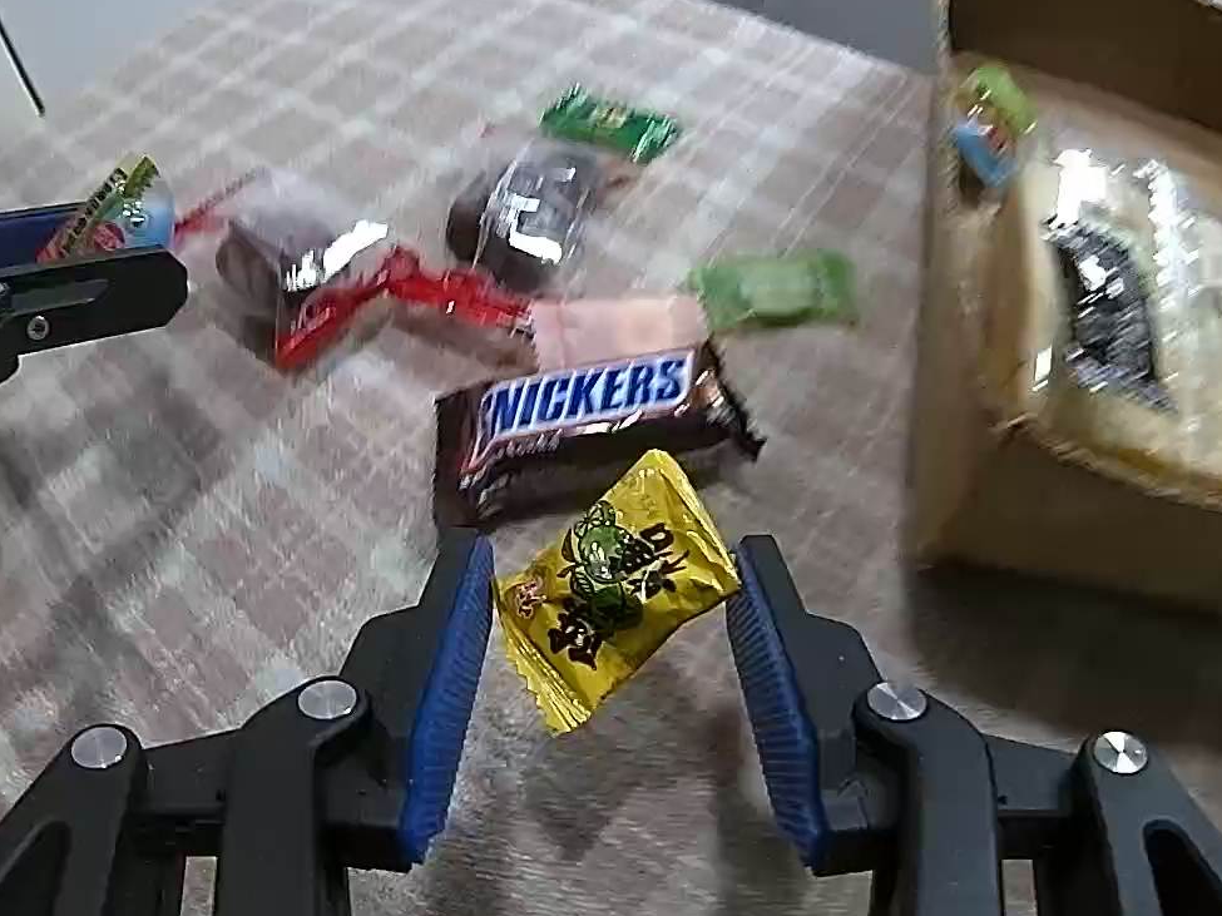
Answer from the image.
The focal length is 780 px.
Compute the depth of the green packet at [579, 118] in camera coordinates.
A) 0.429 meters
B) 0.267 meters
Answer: B
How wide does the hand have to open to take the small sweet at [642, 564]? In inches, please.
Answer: 0.9 inches
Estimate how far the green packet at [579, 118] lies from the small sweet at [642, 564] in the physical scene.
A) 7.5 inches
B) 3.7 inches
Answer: A
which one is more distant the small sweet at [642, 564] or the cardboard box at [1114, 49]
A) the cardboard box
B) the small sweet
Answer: A
